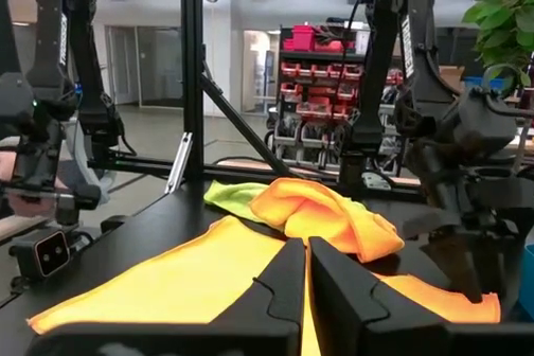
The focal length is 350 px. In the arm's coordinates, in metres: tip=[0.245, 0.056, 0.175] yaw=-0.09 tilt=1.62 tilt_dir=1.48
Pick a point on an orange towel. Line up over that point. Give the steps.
Orange towel: pixel (301, 207)
Going straight down, the gripper lands: below the picture
Error right in the picture: about 0.043 m
Error up in the picture: about 0.393 m
Picture right, in the arm's axes = (cos(yaw), sin(yaw)) = (cos(-0.09), sin(-0.09)) = (0.996, -0.090)
Picture up, in the arm's axes = (-sin(yaw), cos(yaw)) = (0.090, 0.996)
Move = error right * picture right + error up * picture up = 0.043 * (0.996, -0.090) + 0.393 * (0.090, 0.996) = (0.078, 0.388) m
Target = tip + move = (0.245, 0.056) + (0.078, 0.388) = (0.323, 0.444) m
Distance to move = sqrt(0.078^2 + 0.388^2) = 0.396 m
Lined up to begin with (within 0.02 m)? 0.396 >= 0.02, so no
